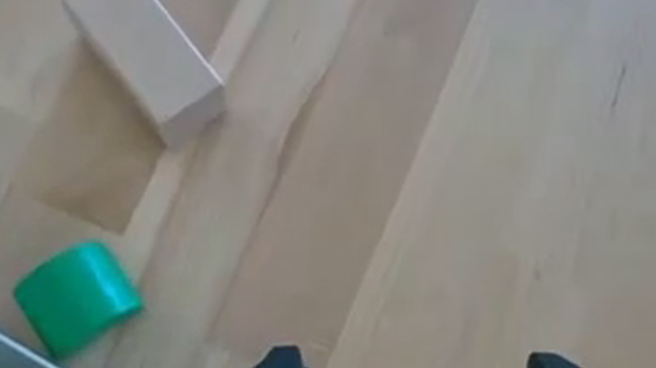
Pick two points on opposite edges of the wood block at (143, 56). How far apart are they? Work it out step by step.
Actual span ≈ 2.9 cm
Endpoints: (119, 75), (179, 29)
Apparent span = sqrt((179 - 119)^2 + (75 - 29)^2) = 76 px
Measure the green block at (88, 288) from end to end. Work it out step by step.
Actual span ≈ 3.6 cm
Endpoints: (34, 325), (119, 268)
Apparent span = sqrt((119 - 34)^2 + (325 - 268)^2) = 102 px
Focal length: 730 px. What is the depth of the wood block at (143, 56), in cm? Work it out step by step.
Depth = focal length * actual span / apparent span = 730 * 2.9 / 76 = 27.9 cm
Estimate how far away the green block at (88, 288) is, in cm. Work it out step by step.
Depth = focal length * actual span / apparent span = 730 * 3.6 / 102 = 25.8 cm
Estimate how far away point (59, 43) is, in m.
0.298
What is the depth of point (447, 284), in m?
0.300
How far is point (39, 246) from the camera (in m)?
0.281
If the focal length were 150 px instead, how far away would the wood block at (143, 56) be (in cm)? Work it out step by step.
Depth = focal length * actual span / apparent span = 150 * 2.9 / 76 = 5.7 cm
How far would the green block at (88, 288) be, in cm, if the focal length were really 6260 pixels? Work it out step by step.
Depth = focal length * actual span / apparent span = 6260 * 3.6 / 102 = 220.9 cm
